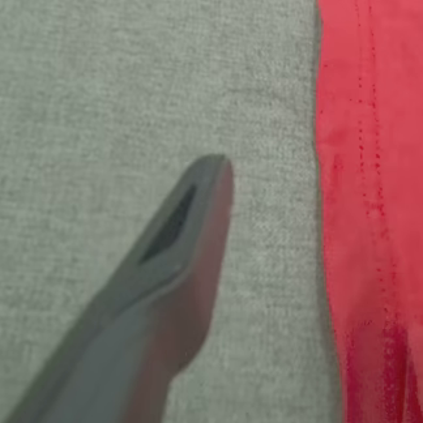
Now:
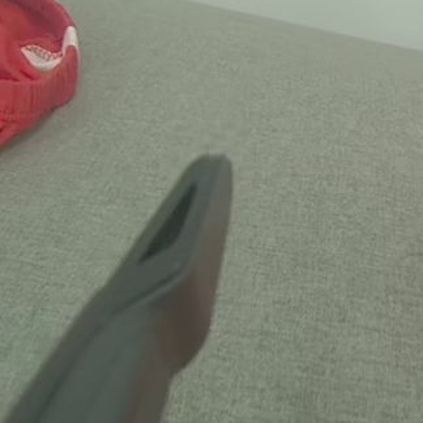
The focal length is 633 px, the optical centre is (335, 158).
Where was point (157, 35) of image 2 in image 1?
out of view
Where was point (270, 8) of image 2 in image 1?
out of view
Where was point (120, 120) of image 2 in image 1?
out of view
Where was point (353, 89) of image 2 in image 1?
out of view
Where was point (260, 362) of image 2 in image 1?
out of view
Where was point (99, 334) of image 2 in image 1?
on the gripper
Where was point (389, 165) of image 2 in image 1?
out of view
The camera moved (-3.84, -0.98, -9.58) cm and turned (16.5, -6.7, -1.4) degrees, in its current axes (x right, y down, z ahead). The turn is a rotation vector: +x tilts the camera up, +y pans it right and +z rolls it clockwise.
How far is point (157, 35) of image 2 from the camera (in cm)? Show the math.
In image 1: out of view, so can't triangulate
Estimated depth ≈ 38.8 cm
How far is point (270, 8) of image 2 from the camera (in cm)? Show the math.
In image 1: out of view, so can't triangulate
Estimated depth ≈ 63.5 cm
